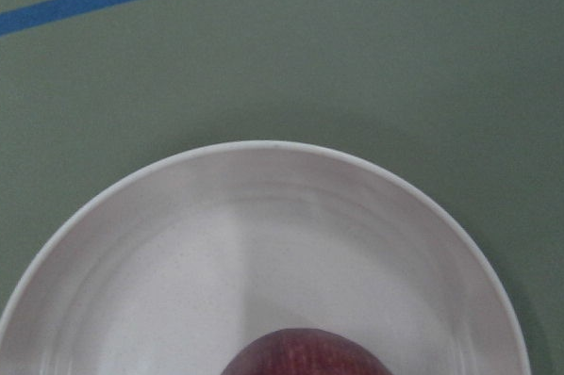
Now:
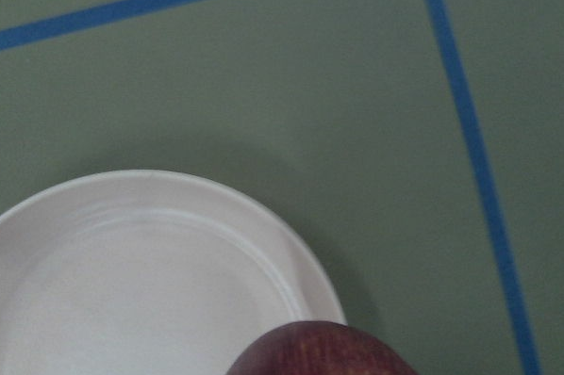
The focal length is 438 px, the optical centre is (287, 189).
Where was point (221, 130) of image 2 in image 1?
[324, 106]
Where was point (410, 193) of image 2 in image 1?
[543, 178]
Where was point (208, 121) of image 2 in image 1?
[310, 95]
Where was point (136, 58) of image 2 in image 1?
[228, 25]
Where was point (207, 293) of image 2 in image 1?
[314, 293]
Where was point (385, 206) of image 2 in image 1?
[514, 193]
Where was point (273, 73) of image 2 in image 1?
[382, 40]
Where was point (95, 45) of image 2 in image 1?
[183, 11]
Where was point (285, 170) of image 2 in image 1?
[398, 151]
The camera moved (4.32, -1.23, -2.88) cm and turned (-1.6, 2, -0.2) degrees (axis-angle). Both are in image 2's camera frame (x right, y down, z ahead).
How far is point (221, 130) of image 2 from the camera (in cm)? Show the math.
Same point in image 1: (324, 106)
Lens distortion: small
With the camera's turn undone = (324, 106) rotated by (1.6, -2, 0.2) degrees = (309, 94)
Parallax in x = 309 - 221 = 88 px
Pixels from centre = 309 - 287 = 22 px
Depth = (focal length * move right - pixels from centre * move ahead) / parallax = (438 * 4.32 - 22 * (-2.88)) / 88 = (1892.16 - (-63.36)) / 88 = 1955.52 / 88 = 22.2 cm
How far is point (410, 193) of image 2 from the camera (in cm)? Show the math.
Same point in image 1: (543, 178)
Lens distortion: small
With the camera's turn undone = (543, 178) rotated by (1.6, -2, 0.2) degrees = (523, 167)
Parallax in x = 523 - 410 = 113 px
Pixels from centre = 523 - 287 = 236 px
Depth = (focal length * move right - pixels from centre * move ahead) / parallax = (438 * 4.32 - 236 * (-2.88)) / 113 = (1892.16 - (-679.68)) / 113 = 2571.84 / 113 = 22.8 cm
